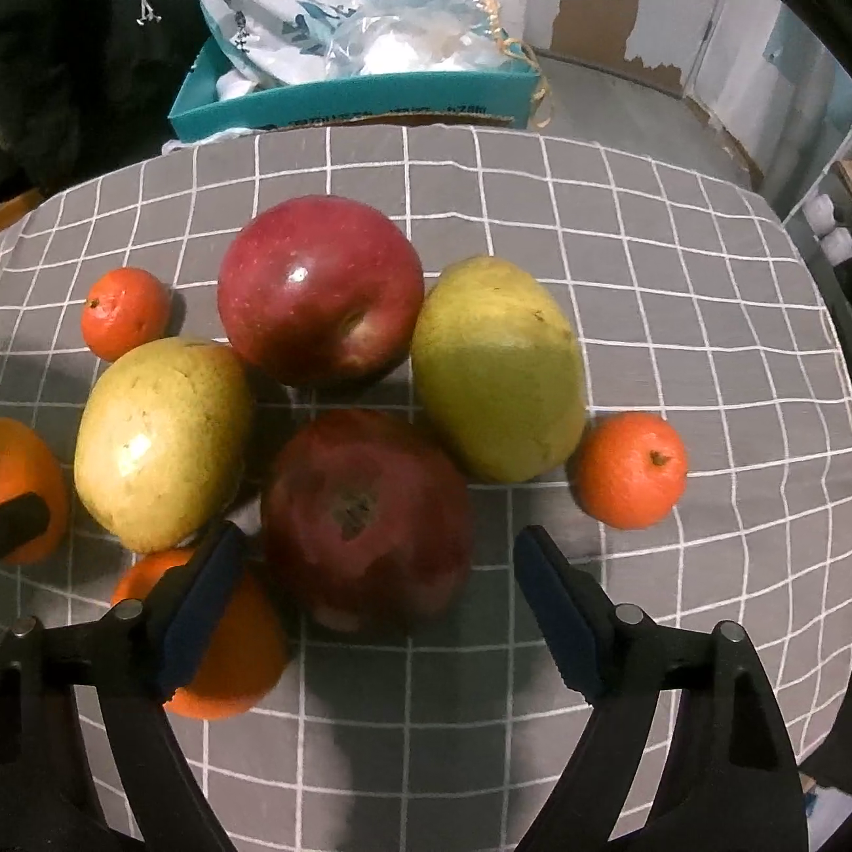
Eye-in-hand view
(1) When the dark red apple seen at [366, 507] is moved over to the teal box seen at [489, 96], does it end up farther from the camera or closer to it?
Solution: Farther
(2) How must the fruit seen at [322, 291] translate in the camera frame (left/right, up/down, forward/back) to arrive where the dark red apple seen at [366, 507] is?
Solution: 1.3 centimeters to the right, 6.0 centimeters down and 1.2 centimeters back
(3) In this photo, with respect to the teal box seen at [489, 96], does the orange seen at [246, 658] appear left or right?
Solution: Left
(4) To be placed on the teal box seen at [489, 96], does the fruit seen at [322, 291] have to go down or up in the frame?
Solution: Up
(5) Would getting the teal box seen at [489, 96] to the orange seen at [246, 658] involve moving it closer to the camera or farther from the camera?
Solution: Closer
(6) The orange seen at [246, 658] doesn't move. Which direction in the frame, up or down, does the teal box seen at [489, 96] have to travel to reach it?
Solution: Down
